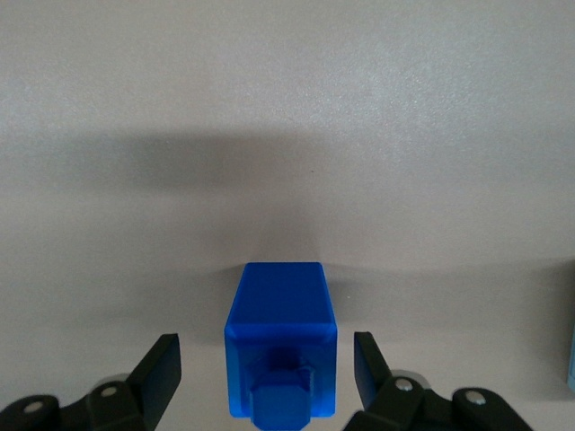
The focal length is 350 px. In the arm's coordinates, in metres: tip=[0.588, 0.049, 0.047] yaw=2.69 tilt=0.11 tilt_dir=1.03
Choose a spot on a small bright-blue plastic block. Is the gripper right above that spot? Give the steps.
Small bright-blue plastic block: at (280, 355)
Spot straight below the gripper: (269, 334)
Error right in the image ~ 0.005 m
Error up in the image ~ 0.000 m
Image right, in the arm's axes = (cos(yaw), sin(yaw)) = (cos(2.69), sin(2.69)) = (-0.900, 0.436)
Image up, in the arm's axes = (-sin(yaw), cos(yaw)) = (-0.436, -0.900)
Move = error right * image right + error up * image up = 0.005 * (-0.900, 0.436) + 0.000 * (-0.436, -0.900) = (-0.005, 0.002) m
New position = tip + move = (0.588, 0.049) + (-0.005, 0.002) = (0.583, 0.051) m
Length of the move = sqrt((-0.005)**2 + 0.002**2) = 0.005 m
Lined up (within 0.02 m)? 0.005 < 0.02, so yes
